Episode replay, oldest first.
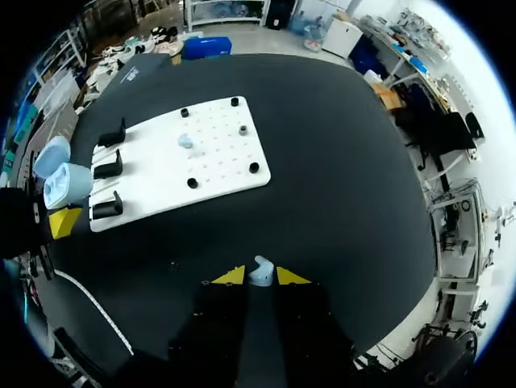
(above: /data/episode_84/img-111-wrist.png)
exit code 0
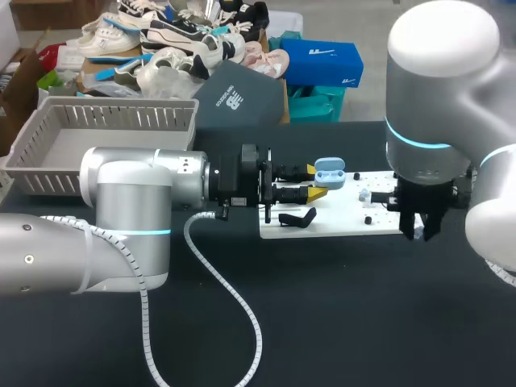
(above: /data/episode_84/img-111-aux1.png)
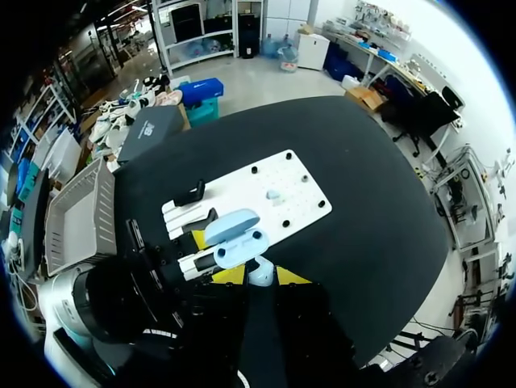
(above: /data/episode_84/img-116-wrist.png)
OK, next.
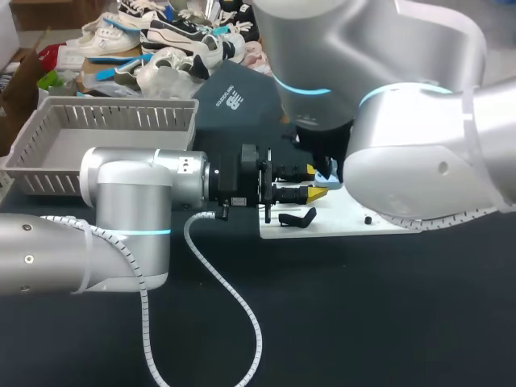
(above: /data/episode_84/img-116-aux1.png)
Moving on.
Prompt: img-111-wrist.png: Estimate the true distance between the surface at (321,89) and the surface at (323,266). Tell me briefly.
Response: Around 34.1 centimeters.

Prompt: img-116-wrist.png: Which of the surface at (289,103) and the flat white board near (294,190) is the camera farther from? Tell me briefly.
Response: The surface at (289,103).

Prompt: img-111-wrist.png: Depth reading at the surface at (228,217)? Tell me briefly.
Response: Approximately 20.9 centimeters.

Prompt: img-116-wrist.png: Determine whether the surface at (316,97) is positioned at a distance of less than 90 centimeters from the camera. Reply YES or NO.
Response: YES

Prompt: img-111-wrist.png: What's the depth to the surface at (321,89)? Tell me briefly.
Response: Maybe 28.9 centimeters.

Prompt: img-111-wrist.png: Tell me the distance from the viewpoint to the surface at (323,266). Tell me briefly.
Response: Roughly 21.4 centimeters.

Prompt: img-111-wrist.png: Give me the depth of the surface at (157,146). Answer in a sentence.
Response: It's 20.7 centimeters away.

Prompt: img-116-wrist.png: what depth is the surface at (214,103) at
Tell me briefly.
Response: 110.3 centimeters or so.

